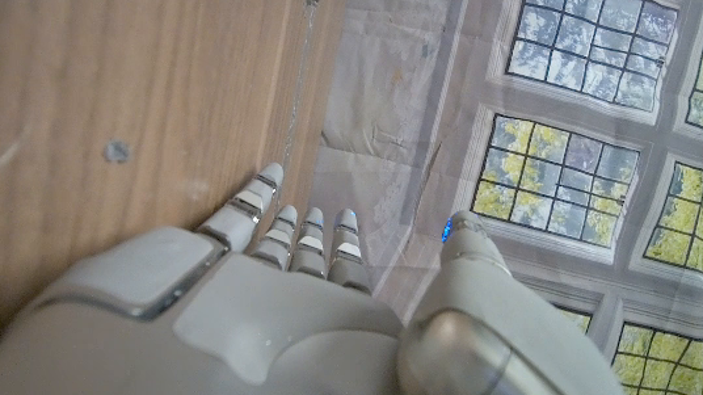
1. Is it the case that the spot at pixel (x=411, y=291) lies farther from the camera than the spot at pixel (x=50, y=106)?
yes
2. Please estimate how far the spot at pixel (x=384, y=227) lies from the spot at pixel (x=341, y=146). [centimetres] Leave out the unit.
15.8
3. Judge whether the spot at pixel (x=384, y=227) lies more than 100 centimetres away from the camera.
no
